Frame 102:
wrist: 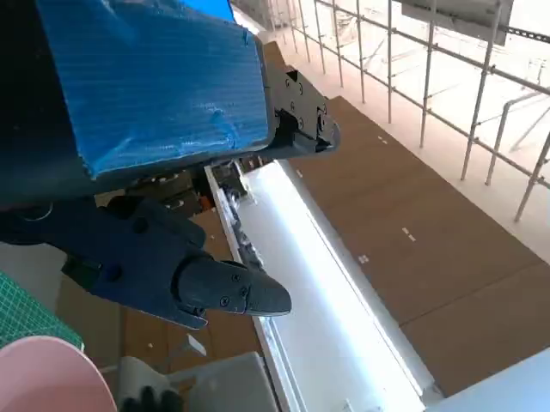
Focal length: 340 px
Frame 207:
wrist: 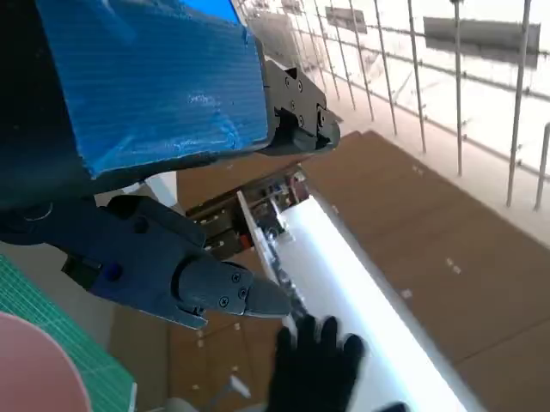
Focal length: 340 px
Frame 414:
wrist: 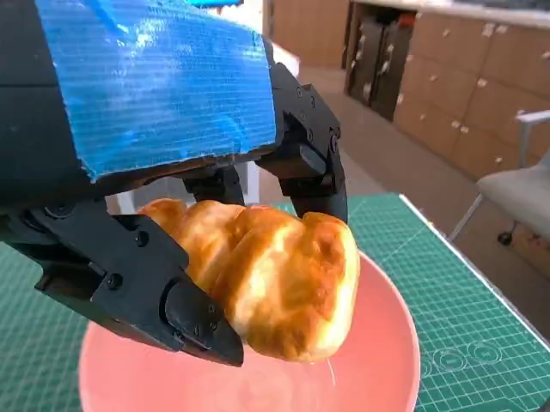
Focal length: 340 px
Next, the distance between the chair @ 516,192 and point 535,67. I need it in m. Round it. About 0.9 m.
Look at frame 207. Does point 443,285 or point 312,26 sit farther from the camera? Point 312,26.
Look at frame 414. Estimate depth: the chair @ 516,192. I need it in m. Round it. About 1.1 m.
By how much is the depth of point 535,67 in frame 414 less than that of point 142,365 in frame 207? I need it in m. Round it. 0.3 m.
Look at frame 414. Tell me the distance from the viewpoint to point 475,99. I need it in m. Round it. About 1.9 m.
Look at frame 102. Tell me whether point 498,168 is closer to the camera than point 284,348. No.
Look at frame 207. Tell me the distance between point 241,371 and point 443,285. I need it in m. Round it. About 1.3 m.
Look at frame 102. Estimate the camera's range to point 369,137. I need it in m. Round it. About 2.8 m.
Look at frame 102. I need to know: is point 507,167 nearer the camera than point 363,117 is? Yes.
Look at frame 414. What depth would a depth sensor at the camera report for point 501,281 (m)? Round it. About 1.3 m.
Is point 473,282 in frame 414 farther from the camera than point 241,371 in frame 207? No.
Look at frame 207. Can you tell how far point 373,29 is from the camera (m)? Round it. About 3.4 m.
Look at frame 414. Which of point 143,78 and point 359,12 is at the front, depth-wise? Point 143,78.
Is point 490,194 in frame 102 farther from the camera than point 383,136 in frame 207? No.
